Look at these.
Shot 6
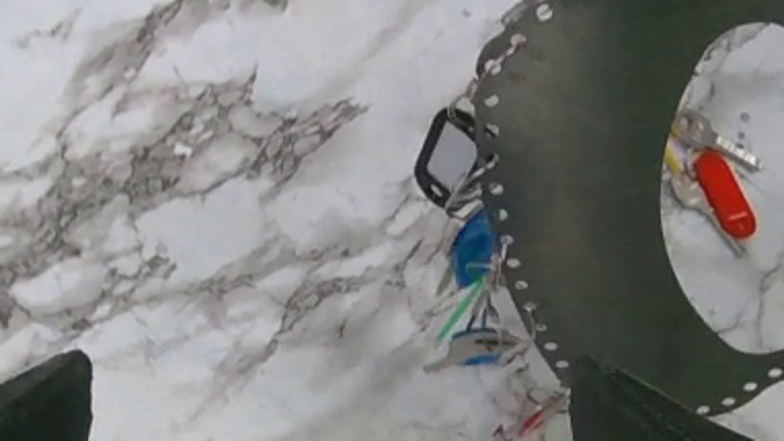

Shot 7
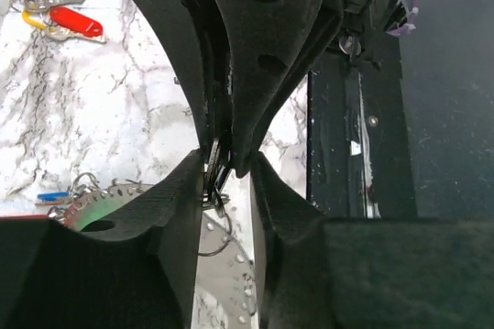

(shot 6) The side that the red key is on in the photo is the right.
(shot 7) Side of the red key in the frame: left.
